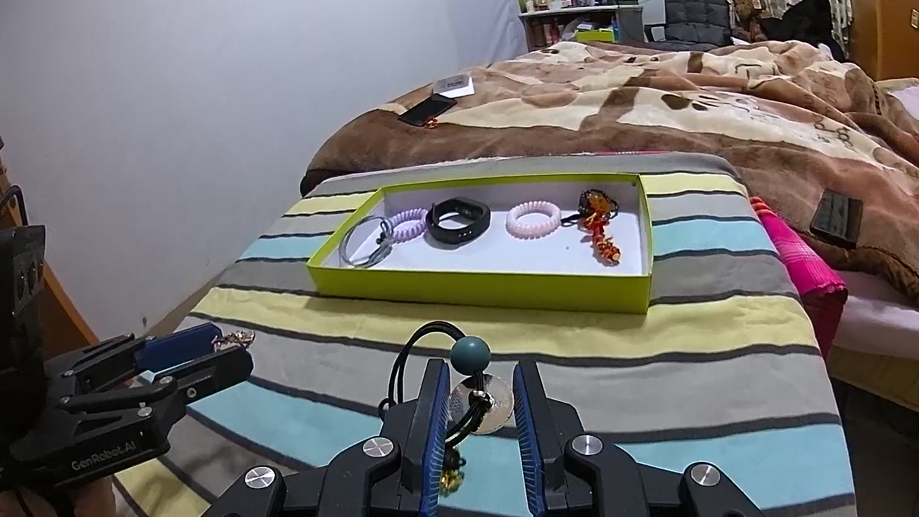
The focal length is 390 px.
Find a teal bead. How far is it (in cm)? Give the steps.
Location: (471, 356)
Edges: (454, 343), (486, 368)
Size in the image = √((486 − 454)² + (368 − 343)²) = 41 px
Real size ≈ 1.3 cm
Distance from the camera = focal length × real size / size in the image = 390 × 1.3 / 41 = 12.4 cm
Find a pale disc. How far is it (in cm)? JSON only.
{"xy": [496, 387], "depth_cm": 12.2}
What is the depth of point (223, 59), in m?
1.120
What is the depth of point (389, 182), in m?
0.513
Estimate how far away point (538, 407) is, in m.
0.090
